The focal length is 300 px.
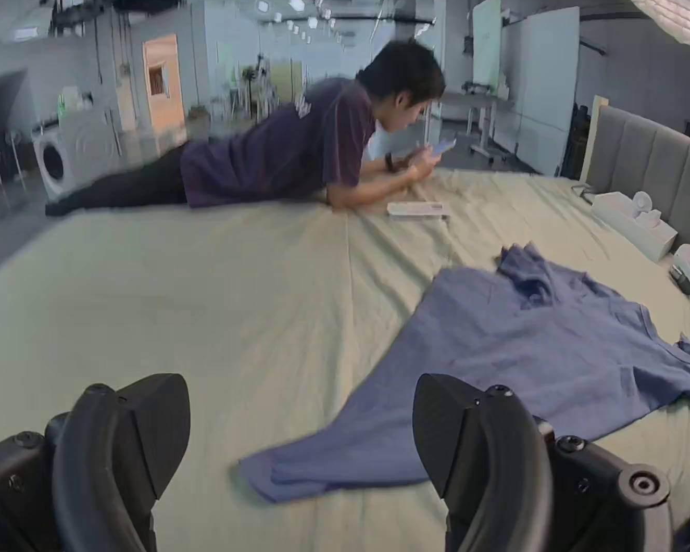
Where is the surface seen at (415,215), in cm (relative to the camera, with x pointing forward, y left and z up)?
(65.8, -16.4, 13.5)

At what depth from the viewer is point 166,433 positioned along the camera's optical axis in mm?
78

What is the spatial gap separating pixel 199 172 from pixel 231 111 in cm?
622.3

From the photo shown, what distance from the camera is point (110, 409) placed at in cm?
5.9

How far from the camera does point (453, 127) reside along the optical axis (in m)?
4.43

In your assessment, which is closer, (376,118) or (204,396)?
(204,396)

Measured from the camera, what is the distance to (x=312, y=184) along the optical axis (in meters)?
0.71

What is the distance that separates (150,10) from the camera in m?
3.65

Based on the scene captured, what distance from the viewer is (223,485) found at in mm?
216

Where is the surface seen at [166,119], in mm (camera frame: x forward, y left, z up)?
(5498, 4209, 3713)

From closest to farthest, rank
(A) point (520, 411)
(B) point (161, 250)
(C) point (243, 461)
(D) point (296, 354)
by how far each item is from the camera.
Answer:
(A) point (520, 411)
(C) point (243, 461)
(D) point (296, 354)
(B) point (161, 250)

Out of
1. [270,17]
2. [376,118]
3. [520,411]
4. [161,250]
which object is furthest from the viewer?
[270,17]

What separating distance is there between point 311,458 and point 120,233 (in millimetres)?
674

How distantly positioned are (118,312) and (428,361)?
0.46m

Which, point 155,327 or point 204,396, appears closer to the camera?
point 204,396

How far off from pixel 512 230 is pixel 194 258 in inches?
27.28

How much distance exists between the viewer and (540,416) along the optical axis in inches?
10.76

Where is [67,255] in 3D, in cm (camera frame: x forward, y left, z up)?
(49.0, 65.2, 3.0)

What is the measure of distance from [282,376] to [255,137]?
0.59 metres

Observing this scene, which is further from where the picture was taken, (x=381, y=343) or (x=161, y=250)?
(x=161, y=250)

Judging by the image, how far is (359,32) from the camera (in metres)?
5.13

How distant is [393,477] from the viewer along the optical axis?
234 mm

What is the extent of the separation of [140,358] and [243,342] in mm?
143
